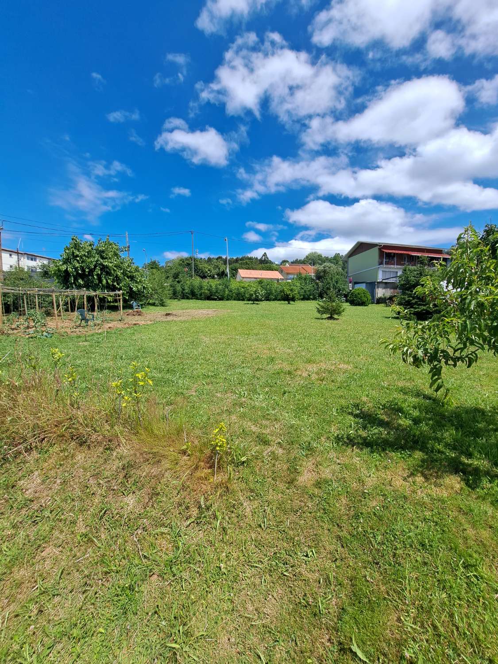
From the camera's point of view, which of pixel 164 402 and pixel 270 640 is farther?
pixel 164 402

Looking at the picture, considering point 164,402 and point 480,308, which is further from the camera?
point 164,402

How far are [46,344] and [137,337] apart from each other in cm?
242

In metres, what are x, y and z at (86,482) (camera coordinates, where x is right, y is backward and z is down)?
(-1.38, -2.21, 1.28)

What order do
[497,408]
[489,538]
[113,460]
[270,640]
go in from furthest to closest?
1. [497,408]
2. [113,460]
3. [489,538]
4. [270,640]

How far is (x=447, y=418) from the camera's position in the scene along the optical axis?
3229mm

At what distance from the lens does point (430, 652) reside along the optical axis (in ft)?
3.96

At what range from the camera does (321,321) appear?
41.9ft

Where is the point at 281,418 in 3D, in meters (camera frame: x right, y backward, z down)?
(0.40, -3.27, 1.09)

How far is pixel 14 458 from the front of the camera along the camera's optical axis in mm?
2465

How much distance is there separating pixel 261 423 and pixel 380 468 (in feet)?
4.30

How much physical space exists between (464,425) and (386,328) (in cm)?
812

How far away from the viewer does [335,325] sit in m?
11.6

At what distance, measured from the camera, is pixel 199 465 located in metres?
2.32

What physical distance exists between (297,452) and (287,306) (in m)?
20.6

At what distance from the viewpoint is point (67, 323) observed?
11766 mm

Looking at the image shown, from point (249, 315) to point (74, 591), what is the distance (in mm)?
14286

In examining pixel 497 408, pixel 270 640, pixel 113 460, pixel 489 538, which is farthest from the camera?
pixel 497 408

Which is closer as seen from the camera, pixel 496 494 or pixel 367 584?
pixel 367 584

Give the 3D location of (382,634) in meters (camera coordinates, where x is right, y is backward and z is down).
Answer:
(0.66, -1.28, 1.49)

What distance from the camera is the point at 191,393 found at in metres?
4.01

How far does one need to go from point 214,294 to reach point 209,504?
30187 mm

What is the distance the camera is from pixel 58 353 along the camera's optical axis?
306cm
